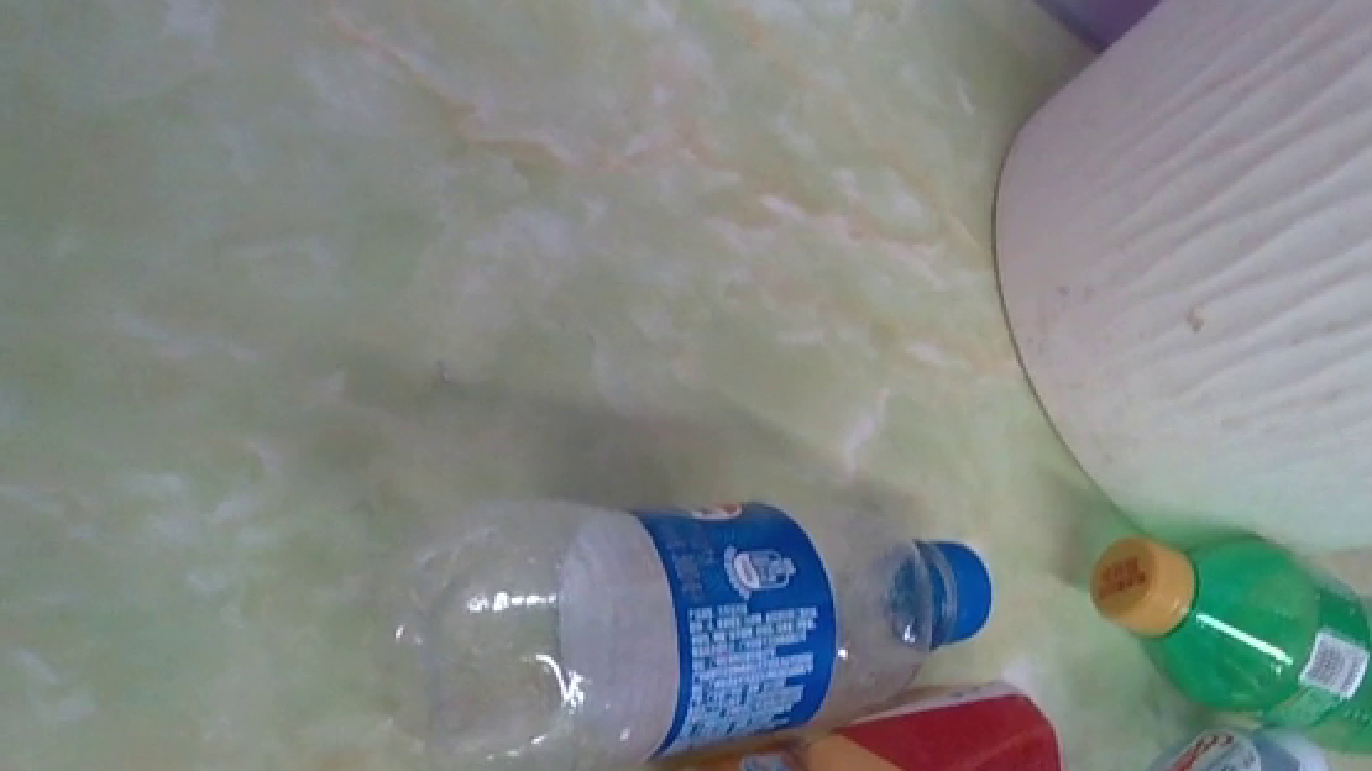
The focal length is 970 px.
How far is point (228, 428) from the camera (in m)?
0.214
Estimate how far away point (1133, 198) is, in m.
0.315
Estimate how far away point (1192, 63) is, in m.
0.300
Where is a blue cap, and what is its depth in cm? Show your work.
Location: (957, 577)
Edge pixels: (951, 543), (964, 639)
Apparent size = √((964 − 951)² + (639 − 543)²) = 97 px
Actual size ≈ 2.7 cm
Depth = focal length × actual size / apparent size = 970 × 2.7 / 97 = 27.0 cm
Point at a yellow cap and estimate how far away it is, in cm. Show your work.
Location: (1145, 581)
Edge pixels: (1097, 562), (1188, 607)
Apparent size = √((1188 − 1097)² + (607 − 562)²) = 102 px
Actual size ≈ 3.2 cm
Depth = focal length × actual size / apparent size = 970 × 3.2 / 102 = 30.4 cm
